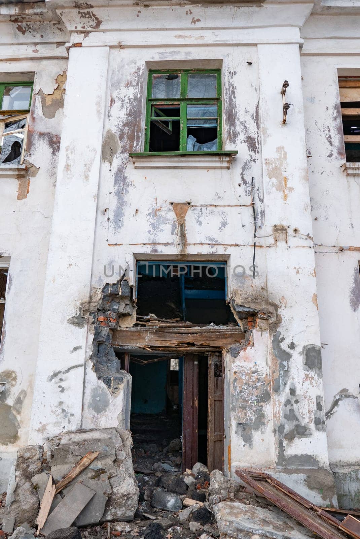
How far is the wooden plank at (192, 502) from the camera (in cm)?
450.0
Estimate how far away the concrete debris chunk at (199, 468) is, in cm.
524.2
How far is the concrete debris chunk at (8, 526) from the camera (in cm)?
406.6
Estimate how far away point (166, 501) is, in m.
4.55
